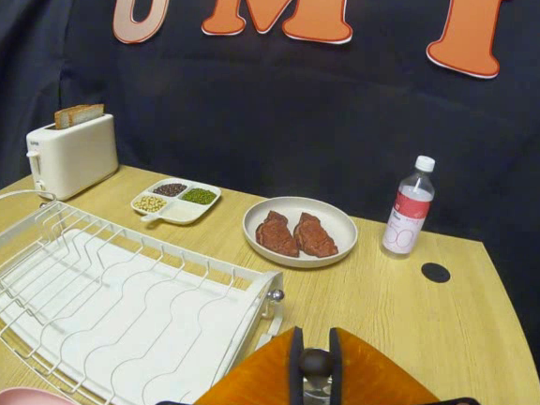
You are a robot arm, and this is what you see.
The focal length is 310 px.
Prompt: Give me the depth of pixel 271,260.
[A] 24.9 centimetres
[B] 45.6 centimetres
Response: [B]

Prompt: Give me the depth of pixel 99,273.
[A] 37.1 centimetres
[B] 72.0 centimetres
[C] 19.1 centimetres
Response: [A]

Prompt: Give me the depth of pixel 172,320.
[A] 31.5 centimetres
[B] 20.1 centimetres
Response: [A]

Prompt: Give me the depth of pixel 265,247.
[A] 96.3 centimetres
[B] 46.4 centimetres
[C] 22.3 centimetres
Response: [B]

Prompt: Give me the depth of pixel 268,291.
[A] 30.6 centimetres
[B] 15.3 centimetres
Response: [A]

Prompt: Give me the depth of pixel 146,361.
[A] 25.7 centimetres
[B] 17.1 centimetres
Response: [A]

